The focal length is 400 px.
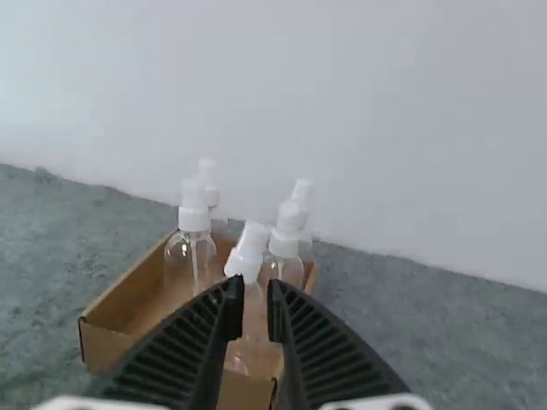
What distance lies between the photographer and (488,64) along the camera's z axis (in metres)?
0.461

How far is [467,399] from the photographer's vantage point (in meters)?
0.426

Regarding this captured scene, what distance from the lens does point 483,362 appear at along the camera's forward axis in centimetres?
46.8

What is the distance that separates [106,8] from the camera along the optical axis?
1.810 feet

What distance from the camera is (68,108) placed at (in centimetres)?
65.2

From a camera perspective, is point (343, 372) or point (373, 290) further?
point (373, 290)

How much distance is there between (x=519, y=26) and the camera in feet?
1.433

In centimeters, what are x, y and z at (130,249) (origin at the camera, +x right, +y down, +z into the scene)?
(-20.4, 6.3, 56.8)

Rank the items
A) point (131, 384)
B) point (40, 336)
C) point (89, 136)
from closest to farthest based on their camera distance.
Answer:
1. point (131, 384)
2. point (40, 336)
3. point (89, 136)

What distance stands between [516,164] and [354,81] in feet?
0.736

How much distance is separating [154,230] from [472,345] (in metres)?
0.462

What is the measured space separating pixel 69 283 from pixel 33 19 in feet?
1.299

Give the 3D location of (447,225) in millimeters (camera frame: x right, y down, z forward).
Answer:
(241, 28, 557)

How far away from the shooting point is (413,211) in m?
0.561

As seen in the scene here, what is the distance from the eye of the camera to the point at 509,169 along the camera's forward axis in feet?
1.644

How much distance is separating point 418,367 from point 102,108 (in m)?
0.571

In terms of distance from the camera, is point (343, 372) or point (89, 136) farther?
point (89, 136)

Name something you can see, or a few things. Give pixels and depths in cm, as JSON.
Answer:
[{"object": "box", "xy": [101, 333], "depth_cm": 35.1}]
